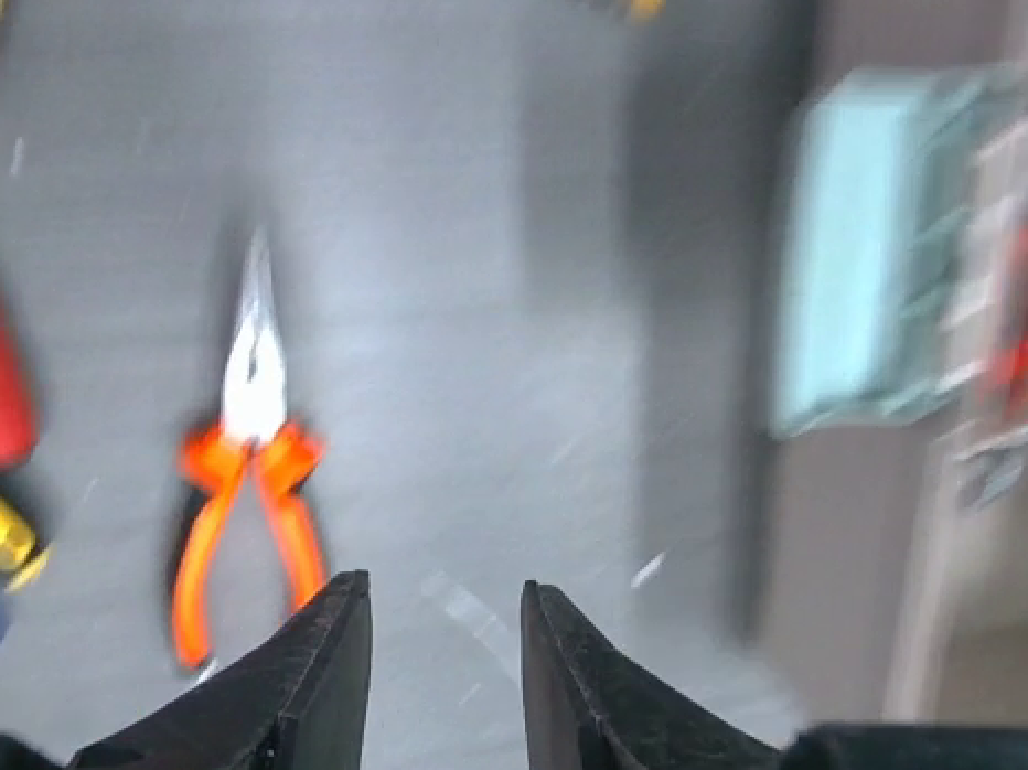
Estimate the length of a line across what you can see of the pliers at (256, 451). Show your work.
True size ≈ 4.6 cm
Endpoints: (181, 451), (320, 451)
Size in the image = 320 - 181 = 139 px
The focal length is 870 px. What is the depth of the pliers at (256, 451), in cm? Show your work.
Distance from the camera = focal length · true size / size in the image = 870 · 4.6 / 139 = 28.8 cm
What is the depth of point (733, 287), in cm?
33.3
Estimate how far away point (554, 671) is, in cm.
10.2
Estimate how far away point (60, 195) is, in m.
0.261
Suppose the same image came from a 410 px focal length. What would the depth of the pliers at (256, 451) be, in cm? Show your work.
Distance from the camera = focal length · true size / size in the image = 410 · 4.6 / 139 = 13.6 cm
